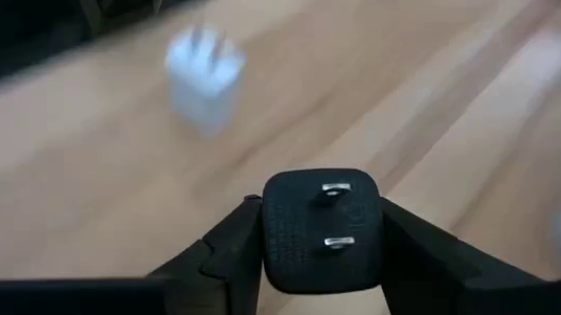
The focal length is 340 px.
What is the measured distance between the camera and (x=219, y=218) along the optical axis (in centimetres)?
17.1

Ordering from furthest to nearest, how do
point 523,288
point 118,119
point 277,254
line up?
1. point 118,119
2. point 277,254
3. point 523,288

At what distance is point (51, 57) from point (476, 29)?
312 mm

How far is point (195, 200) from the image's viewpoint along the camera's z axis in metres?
0.17

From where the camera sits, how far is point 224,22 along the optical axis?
0.736 feet

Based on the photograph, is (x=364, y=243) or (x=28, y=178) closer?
(x=364, y=243)

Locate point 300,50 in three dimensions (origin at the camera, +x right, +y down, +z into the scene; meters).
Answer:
(0.014, -0.072, 0.228)

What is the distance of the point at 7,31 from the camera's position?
0.19m

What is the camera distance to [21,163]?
0.16m

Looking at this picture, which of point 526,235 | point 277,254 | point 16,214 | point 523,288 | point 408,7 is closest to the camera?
point 523,288

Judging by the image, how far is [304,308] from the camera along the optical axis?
0.16 metres

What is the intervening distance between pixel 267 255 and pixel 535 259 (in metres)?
0.20

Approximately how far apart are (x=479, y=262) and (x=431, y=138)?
0.565 feet

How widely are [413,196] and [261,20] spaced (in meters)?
0.15

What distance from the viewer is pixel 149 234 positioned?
16.1cm

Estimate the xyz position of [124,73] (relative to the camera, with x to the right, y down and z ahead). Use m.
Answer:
(-0.089, -0.048, 0.192)

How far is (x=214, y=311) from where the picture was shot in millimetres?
55

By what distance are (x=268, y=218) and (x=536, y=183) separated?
8.78 inches

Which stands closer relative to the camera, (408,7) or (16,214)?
(16,214)

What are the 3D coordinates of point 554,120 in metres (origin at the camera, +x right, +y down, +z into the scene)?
(0.209, -0.028, 0.254)

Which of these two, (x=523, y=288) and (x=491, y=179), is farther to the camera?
(x=491, y=179)

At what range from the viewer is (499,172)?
0.22m

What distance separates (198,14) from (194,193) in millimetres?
124
